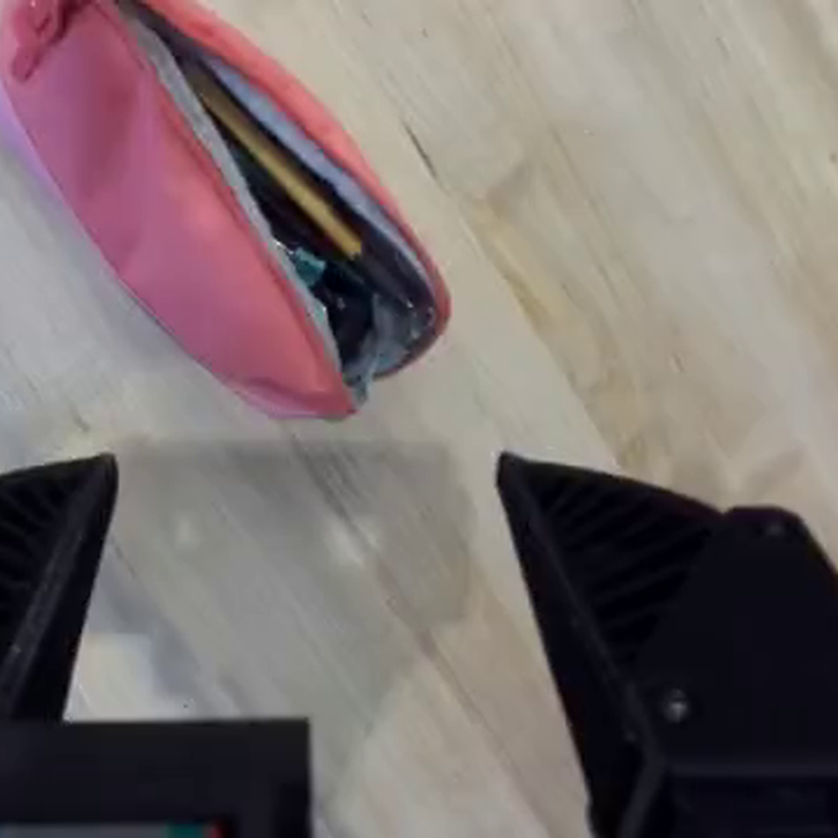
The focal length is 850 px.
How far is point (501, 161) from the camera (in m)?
0.43
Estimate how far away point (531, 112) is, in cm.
42.9
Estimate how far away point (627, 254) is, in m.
0.44
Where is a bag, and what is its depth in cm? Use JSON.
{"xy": [206, 171], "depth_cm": 32.8}
